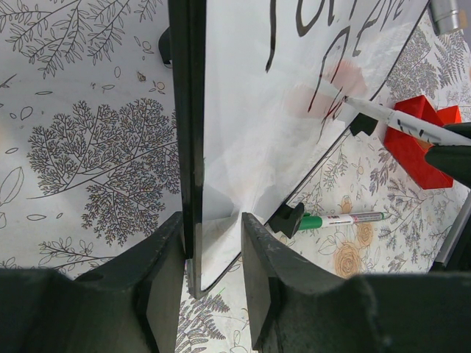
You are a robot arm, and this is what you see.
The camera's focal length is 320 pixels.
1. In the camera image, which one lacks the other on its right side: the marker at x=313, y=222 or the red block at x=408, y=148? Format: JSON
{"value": "the red block"}
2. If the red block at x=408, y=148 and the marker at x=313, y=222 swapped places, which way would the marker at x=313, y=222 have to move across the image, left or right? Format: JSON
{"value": "right"}
